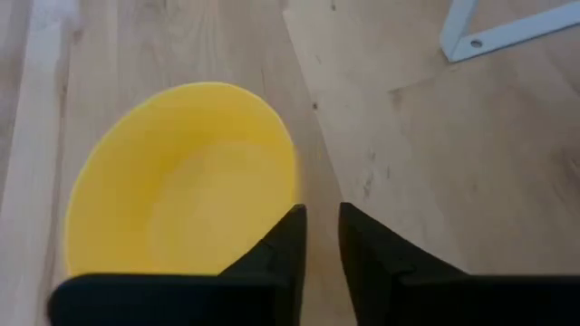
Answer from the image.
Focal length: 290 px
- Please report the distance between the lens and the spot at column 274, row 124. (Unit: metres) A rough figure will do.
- 0.14m
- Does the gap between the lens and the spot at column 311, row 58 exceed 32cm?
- nope
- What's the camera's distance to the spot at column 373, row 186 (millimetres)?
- 165mm
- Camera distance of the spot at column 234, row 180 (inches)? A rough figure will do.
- 6in
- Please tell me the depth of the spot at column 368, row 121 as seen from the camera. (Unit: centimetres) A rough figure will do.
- 18cm
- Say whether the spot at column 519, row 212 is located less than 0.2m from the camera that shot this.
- yep
